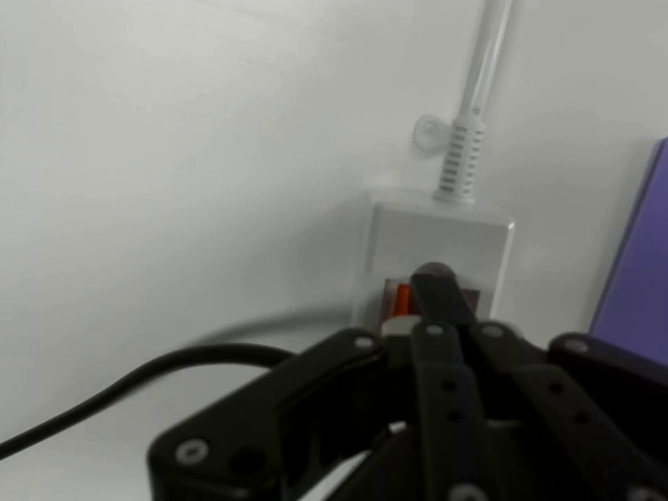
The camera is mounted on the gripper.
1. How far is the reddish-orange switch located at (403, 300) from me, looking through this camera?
17.2 cm
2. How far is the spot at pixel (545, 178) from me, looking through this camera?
20.1 cm
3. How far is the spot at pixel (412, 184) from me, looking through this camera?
20.1 cm
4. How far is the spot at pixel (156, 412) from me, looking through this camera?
23.5 cm
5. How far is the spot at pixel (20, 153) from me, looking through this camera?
20.4 cm
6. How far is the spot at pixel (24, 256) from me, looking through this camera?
21.6 cm
